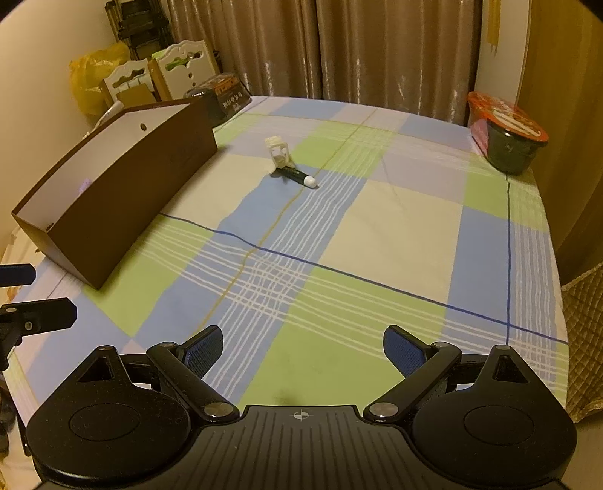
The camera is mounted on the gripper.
Operator: What's the depth of the point at (360,98) in this frame? No need to be exact.
Robot: 1355 mm from the camera.
Operator: need distance the point at (384,92) to the noodle bowl at (507,132)
No need to be exact.
Robot: Close to 1221 mm.
Operator: Find how much deeper the point at (384,92) is than the box at (124,211) in this image. No need to be exact.
Robot: Something like 960 mm.
Operator: I'm wondering how far the clip at (279,152) is from the box at (124,211). No need to be exact.
Robot: About 239 mm apart.
Operator: I want to know how far the point at (329,354) is from the point at (360,98). No need to be exact.
Robot: The distance is about 1516 mm.
Operator: Who's closer to the camera, the point at (329,354) or the clip at (279,152)?
Robot: The point at (329,354) is in front.
Operator: From where this photo was taken, how far away is the noodle bowl at (507,132)? No need to be exact.
Robot: It's roughly 320 mm from the lens.
